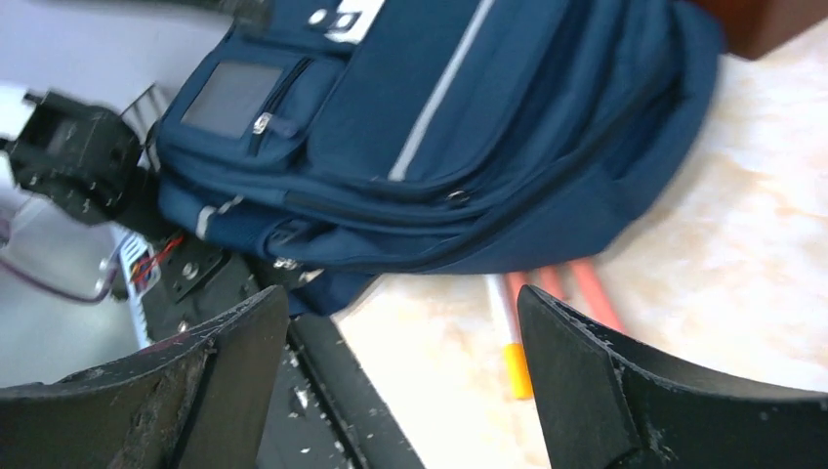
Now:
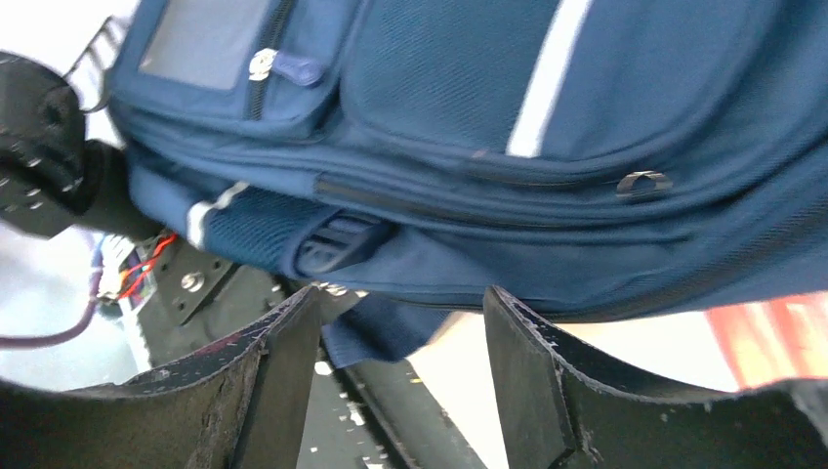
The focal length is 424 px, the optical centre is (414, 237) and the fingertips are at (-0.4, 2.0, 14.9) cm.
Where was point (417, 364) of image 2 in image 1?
[342, 329]
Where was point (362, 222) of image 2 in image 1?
[310, 221]
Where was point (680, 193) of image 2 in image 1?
[475, 204]
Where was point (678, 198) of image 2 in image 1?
[474, 206]
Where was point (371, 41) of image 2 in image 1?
[328, 116]
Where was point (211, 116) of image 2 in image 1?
[223, 153]
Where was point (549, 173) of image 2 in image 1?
[409, 190]
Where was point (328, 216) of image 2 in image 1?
[291, 217]
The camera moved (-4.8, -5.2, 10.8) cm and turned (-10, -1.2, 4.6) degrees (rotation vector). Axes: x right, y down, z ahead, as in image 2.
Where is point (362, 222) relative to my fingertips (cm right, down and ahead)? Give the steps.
In image 1: (310, 221)
Lens distortion: small
With the camera's turn undone = (310, 221) rotated by (10, 1.2, -4.6) degrees = (313, 154)
Shift in y = 154 − 222 = -68 px
Pixels from centre = 154 − 237 = -83 px
Depth = (focal length × move down − pixels from centre × move ahead) ÷ shift = (424 × (-5.2) − (-83) × 10.8) ÷ (-68) = (-2204.8 − (-896.4)) ÷ (-68) = -1308.4 ÷ (-68) = 19.2 cm
Right of the camera = (x − centre x) × depth ÷ focal length = (362 − 414) × 19.2 ÷ 424 = -2.4 cm
Down from the camera = (y − centre y) × depth ÷ focal length = (222 − 237) × 19.2 ÷ 424 = -0.7 cm
Offset = (right, down, depth) − fingertips = (-2.4, -0.7, 19.2) − (-0.4, 2.0, 14.9) = (-2.0, -2.7, 4.3) cm
Between the fingers? no
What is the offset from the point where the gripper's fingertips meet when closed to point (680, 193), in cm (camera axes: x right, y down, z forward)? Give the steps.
In image 1: (475, 204)
Lens distortion: small
With the camera's turn undone = (475, 204) rotated by (10, 1.2, -4.6) degrees = (480, 122)
Shift in x = 480 − 680 = -200 px
Pixels from centre = 480 − 414 = 66 px
Depth = (focal length × move right − pixels from centre × move ahead) ÷ shift = (424 × (-4.8) − 66 × 10.8) ÷ (-200) = (-2035.2 − 712.8) ÷ (-200) = -2748 ÷ (-200) = 13.7 cm
Right of the camera = (x − centre x) × depth ÷ focal length = (680 − 414) × 13.7 ÷ 424 = 8.6 cm
Down from the camera = (y − centre y) × depth ÷ focal length = (193 − 237) × 13.7 ÷ 424 = -1.4 cm
Offset = (right, down, depth) − fingertips = (8.6, -1.4, 13.7) − (-0.4, 2.0, 14.9) = (9.0, -3.4, -1.2) cm
Between the fingers? no
